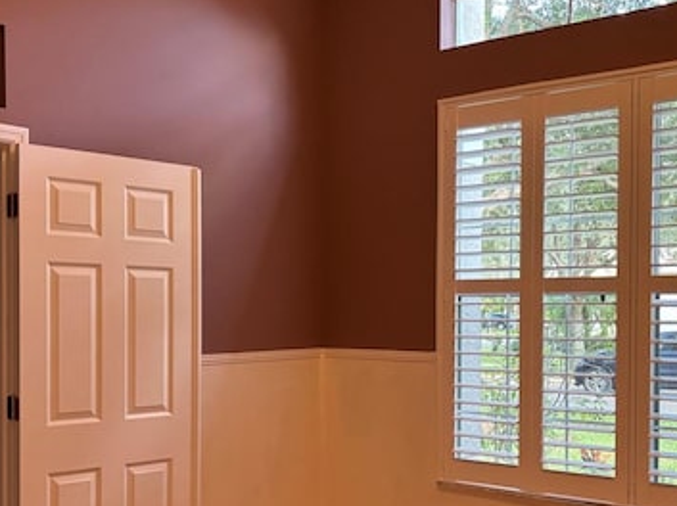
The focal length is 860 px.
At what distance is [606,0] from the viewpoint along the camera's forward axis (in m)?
3.85

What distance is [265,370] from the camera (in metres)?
4.19

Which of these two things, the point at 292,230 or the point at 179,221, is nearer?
the point at 179,221

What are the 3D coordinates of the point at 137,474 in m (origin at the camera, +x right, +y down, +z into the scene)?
(-0.81, 0.89, 3.41)

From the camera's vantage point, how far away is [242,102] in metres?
4.21

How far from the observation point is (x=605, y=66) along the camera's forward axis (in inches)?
146

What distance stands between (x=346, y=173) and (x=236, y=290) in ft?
2.97

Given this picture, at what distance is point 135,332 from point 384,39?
200 centimetres

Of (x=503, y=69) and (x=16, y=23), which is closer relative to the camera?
(x=16, y=23)

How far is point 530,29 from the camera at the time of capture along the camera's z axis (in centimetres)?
404

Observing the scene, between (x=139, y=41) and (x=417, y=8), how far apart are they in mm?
1381

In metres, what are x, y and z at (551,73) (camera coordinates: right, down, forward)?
(0.93, -0.77, 3.84)

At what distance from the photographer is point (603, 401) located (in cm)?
356

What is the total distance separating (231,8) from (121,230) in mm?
1361

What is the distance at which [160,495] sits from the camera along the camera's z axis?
3.47m

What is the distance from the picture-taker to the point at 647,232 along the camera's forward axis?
3.50 m

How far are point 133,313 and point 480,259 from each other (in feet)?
5.17

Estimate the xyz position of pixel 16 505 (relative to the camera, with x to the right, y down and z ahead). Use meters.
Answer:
(-1.18, 0.93, 3.09)

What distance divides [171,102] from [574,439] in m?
2.28

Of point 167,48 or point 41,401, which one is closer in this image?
point 41,401

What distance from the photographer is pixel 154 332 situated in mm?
3492
